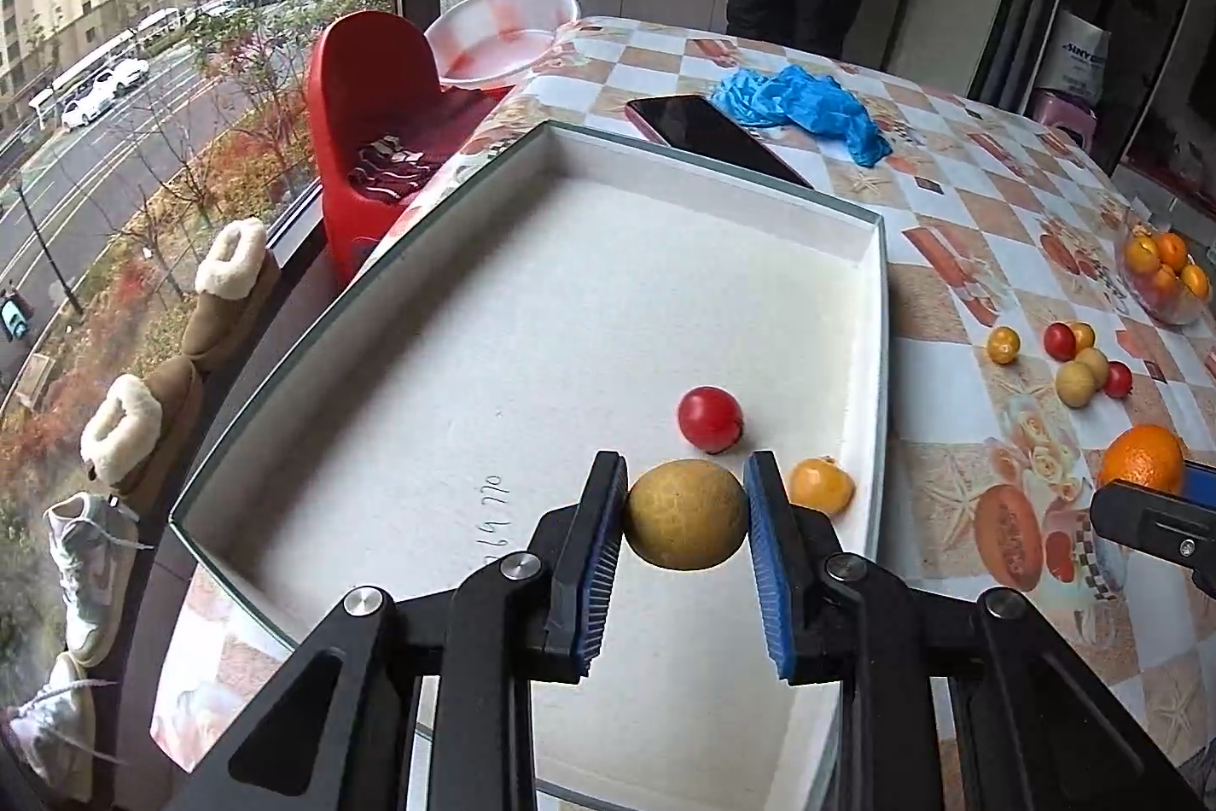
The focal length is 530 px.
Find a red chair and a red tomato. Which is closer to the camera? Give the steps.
Red chair: pixel (374, 125), depth: about 73.5 cm
Red tomato: pixel (711, 419), depth: about 18.2 cm
Compare the depths: 18.2 < 73.5
Closer to the camera: red tomato
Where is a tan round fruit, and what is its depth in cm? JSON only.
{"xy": [685, 515], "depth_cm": 10.1}
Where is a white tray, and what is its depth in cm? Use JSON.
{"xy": [544, 278], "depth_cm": 24.7}
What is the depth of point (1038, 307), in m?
0.306
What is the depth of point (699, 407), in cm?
18.4
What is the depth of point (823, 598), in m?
0.075
